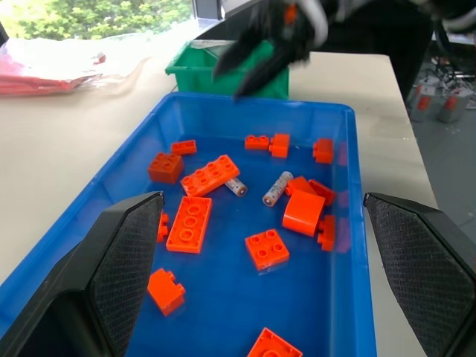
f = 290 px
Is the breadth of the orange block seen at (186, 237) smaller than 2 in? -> Yes
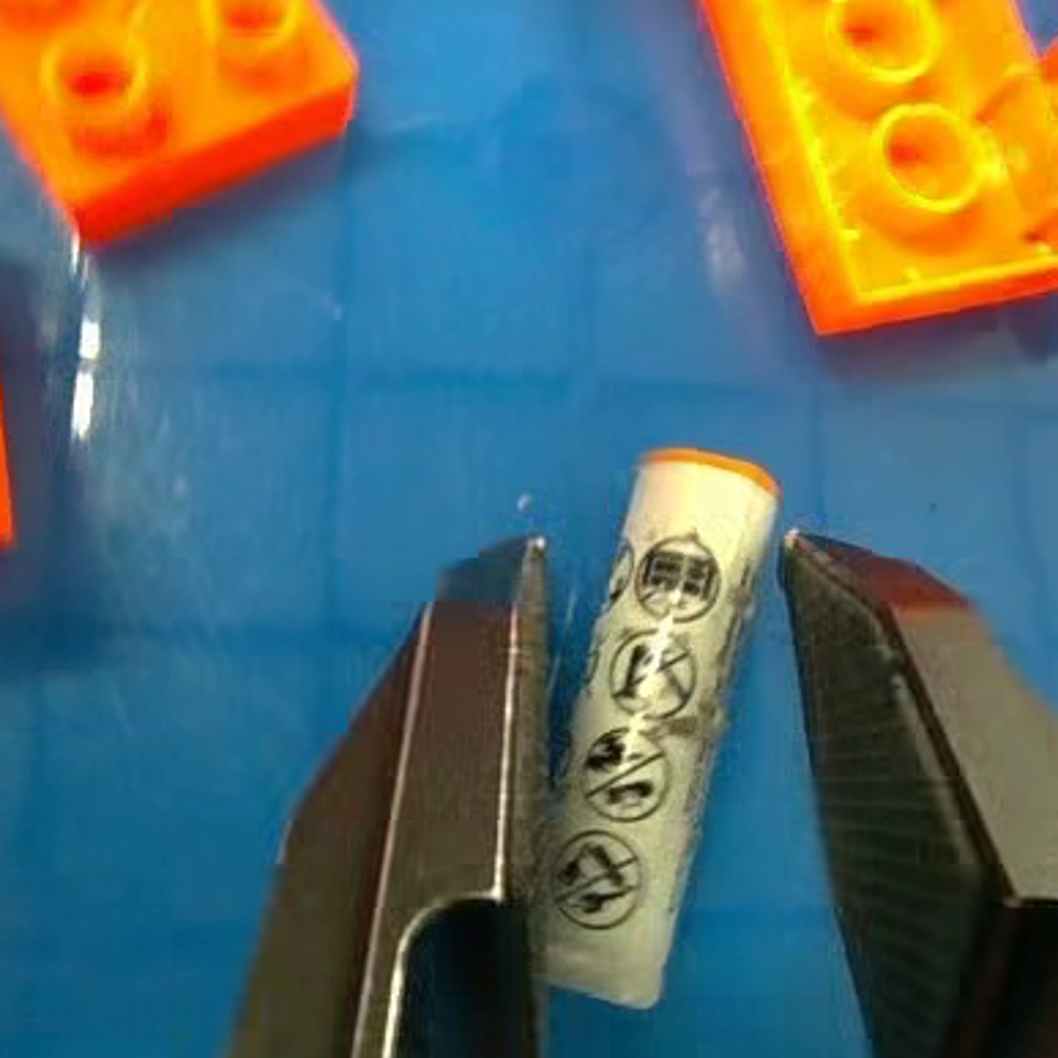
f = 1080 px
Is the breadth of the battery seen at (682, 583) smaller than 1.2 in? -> Yes
